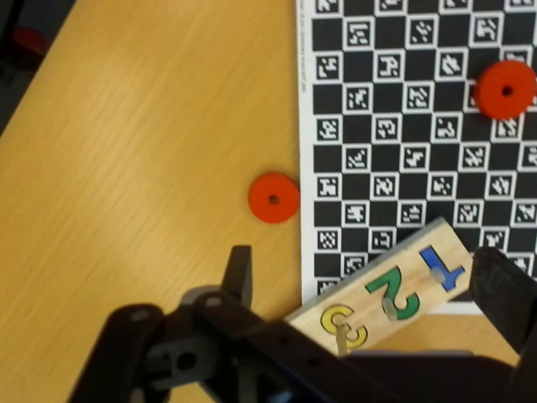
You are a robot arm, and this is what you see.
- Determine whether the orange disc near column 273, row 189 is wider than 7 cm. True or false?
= false
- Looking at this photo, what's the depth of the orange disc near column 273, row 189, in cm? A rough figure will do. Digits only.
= 29
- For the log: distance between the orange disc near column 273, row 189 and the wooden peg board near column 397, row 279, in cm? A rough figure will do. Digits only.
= 11
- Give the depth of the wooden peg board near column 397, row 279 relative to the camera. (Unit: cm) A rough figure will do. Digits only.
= 29
